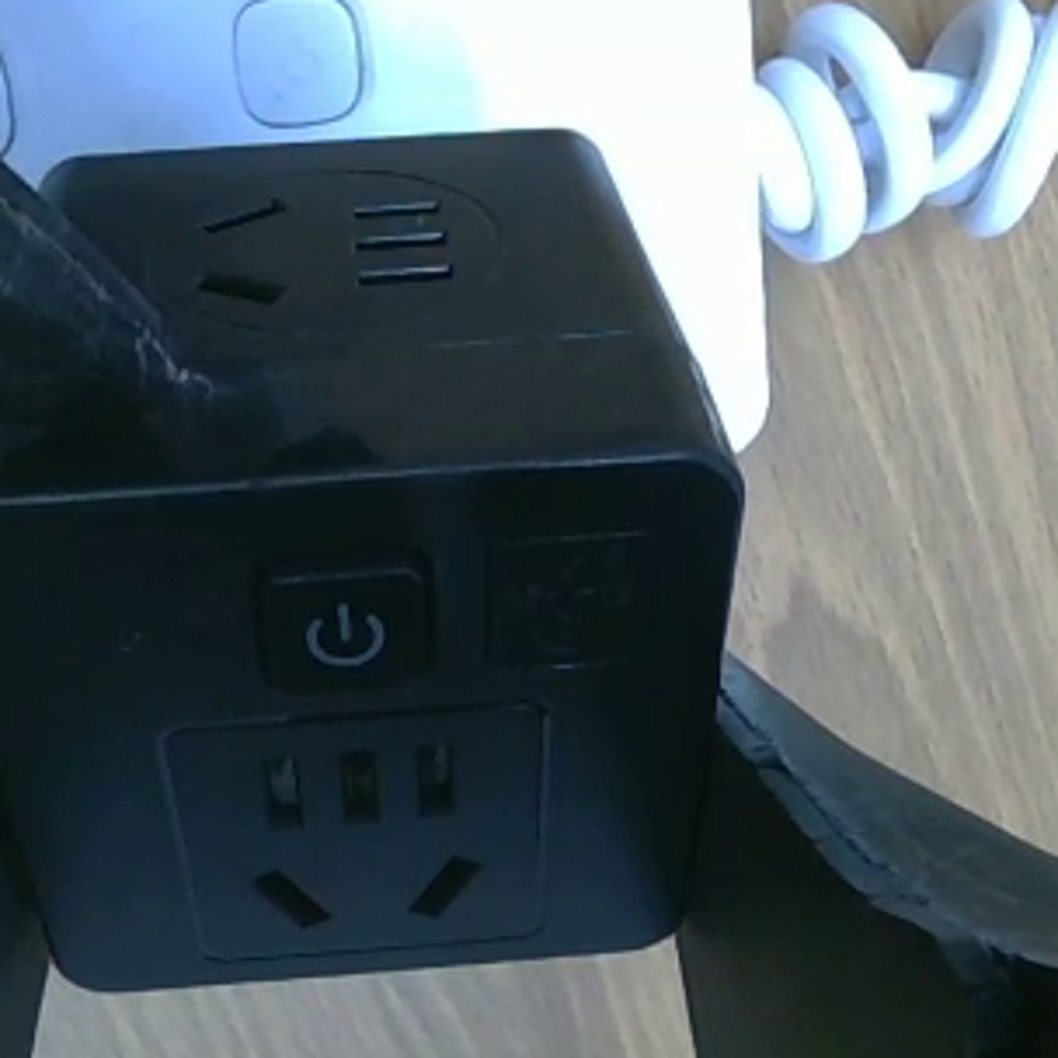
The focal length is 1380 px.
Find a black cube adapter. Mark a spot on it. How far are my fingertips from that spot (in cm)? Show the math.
Where the fingertips would meet: at (369, 665), depth ~ 14.9 cm
Black cube adapter: at (346, 666), depth ~ 10.7 cm
Ahead = object depth - fingertip depth = 10.7 - 14.9 = -4.2 cm
Right of the fingertips ~ 0.0 cm
Down from the fingertips ~ -0.5 cm
Straight-line distance = sqrt(ahead**2 + right**2 + down**2) = sqrt((-4.2)**2 + 0.0**2 + (-0.5)**2) = 4.2 cm
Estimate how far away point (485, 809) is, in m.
0.119
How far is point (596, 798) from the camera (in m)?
0.119
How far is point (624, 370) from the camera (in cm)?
10.6
